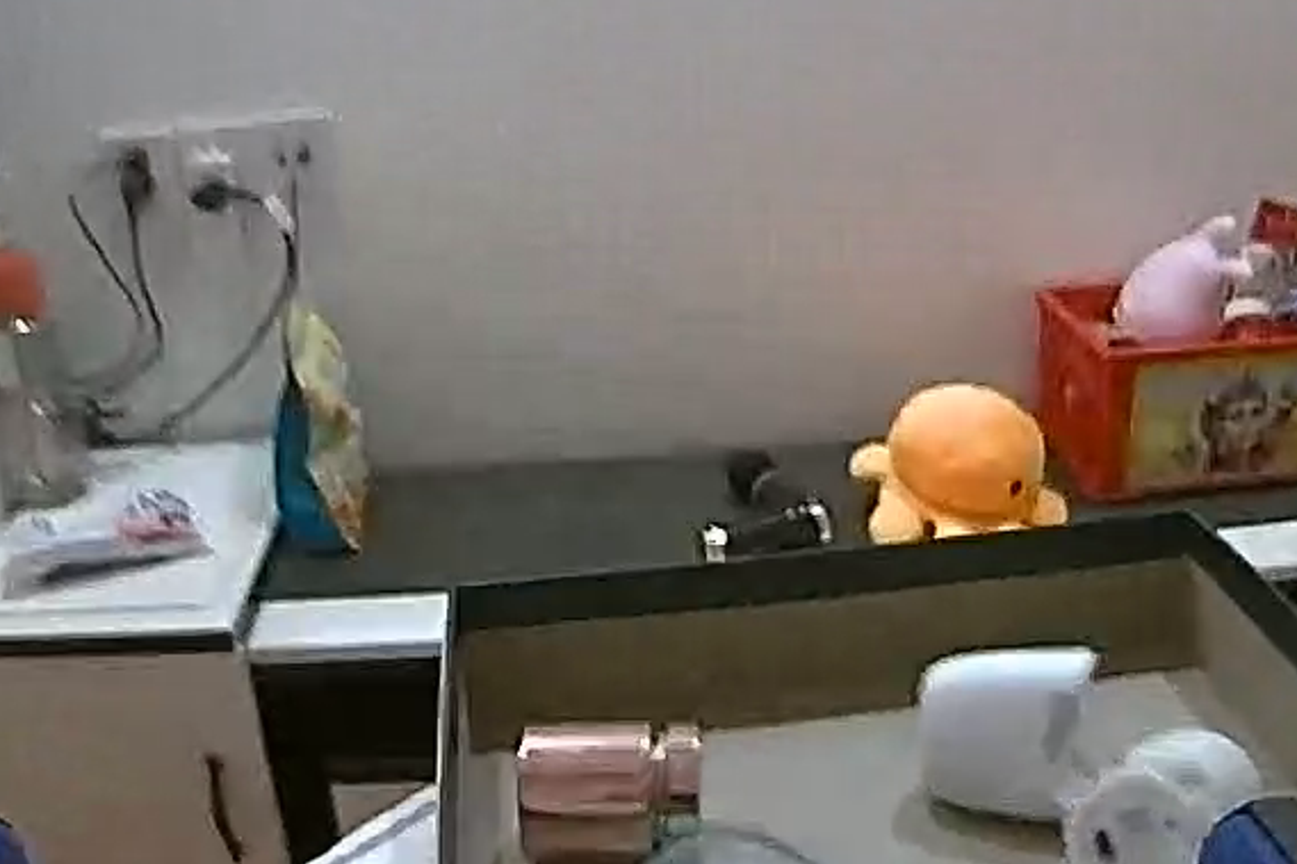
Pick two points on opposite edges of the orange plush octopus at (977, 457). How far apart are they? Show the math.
Physical span ≈ 18.6 cm
Endpoints: (851, 474), (1046, 448)
Apparent span = √((1046 − 851)² + (474 − 448)²) = 197 px
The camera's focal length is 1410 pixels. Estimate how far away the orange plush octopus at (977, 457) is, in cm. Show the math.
Depth = focal length × physical span / apparent span = 1410 × 18.6 / 197 = 133.1 cm
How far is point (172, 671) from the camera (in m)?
1.146
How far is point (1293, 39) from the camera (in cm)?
138.1
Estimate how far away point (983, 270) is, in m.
1.459
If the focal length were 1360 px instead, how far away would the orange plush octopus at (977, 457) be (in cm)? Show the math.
Depth = focal length × physical span / apparent span = 1360 × 18.6 / 197 = 128.4 cm
